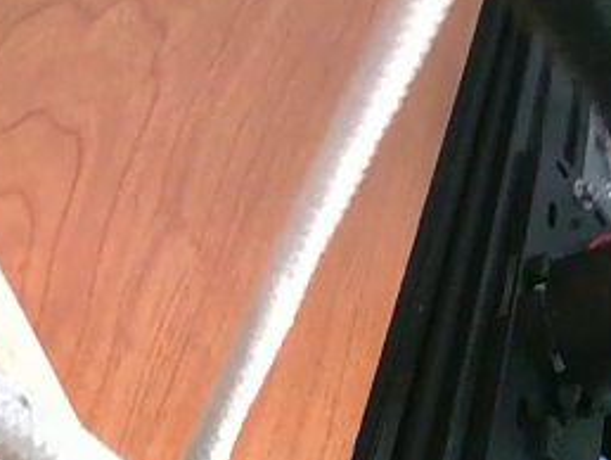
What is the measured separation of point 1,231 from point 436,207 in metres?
0.208

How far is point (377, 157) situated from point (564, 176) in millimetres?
137

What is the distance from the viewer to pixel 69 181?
248 mm

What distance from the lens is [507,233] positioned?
412mm

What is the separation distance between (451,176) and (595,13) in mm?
306

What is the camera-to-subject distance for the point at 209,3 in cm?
31.9

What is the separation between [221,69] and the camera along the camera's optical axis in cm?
31.2

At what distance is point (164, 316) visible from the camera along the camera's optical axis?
0.846 feet

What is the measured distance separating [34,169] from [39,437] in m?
0.173

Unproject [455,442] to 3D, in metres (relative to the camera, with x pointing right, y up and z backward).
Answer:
(0.052, -0.074, -0.336)

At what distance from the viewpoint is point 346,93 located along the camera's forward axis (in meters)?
0.362

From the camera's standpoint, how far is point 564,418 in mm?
376

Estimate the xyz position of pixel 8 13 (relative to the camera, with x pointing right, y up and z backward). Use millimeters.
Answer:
(-83, 61, -249)

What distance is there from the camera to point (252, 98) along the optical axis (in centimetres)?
31.9

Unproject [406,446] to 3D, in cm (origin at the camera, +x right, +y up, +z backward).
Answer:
(3.3, -7.3, -32.3)

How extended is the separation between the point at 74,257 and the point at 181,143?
61 millimetres

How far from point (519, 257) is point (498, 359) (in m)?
0.058

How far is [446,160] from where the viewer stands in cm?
41.0
